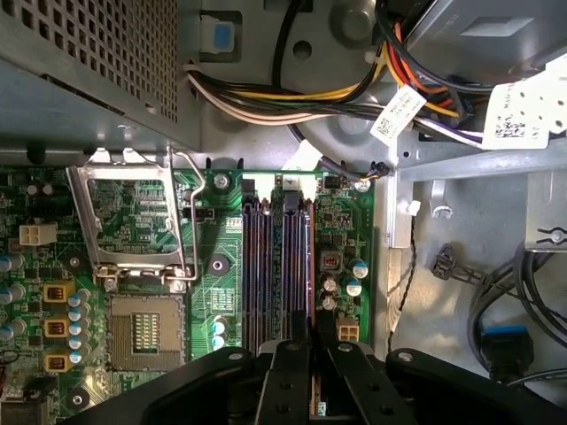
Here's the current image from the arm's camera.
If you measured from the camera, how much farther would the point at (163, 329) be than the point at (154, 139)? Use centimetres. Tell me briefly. Close to 4.7 centimetres.
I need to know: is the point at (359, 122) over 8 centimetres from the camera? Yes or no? yes
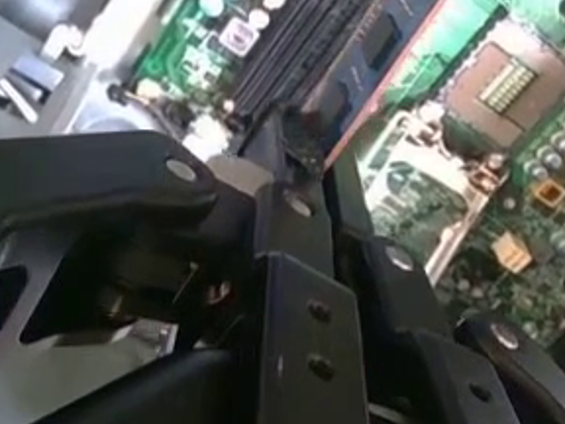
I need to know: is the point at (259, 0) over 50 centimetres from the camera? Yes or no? no
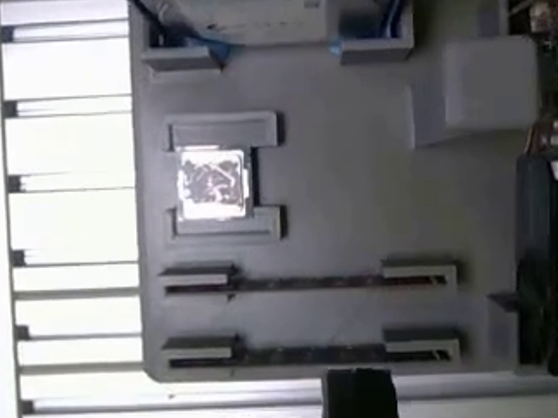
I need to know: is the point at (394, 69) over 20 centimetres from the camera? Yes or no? yes
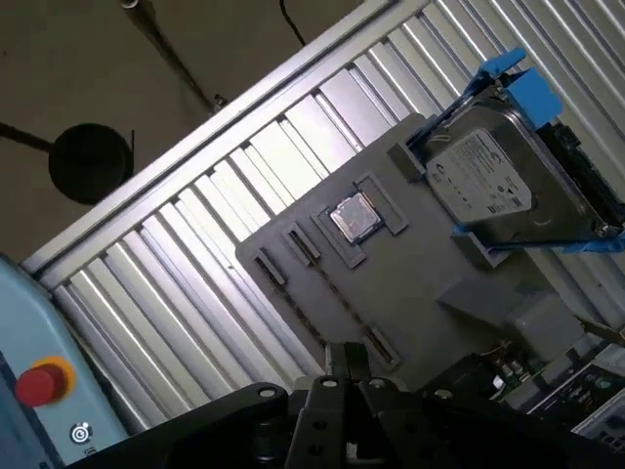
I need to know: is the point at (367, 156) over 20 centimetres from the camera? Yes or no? yes
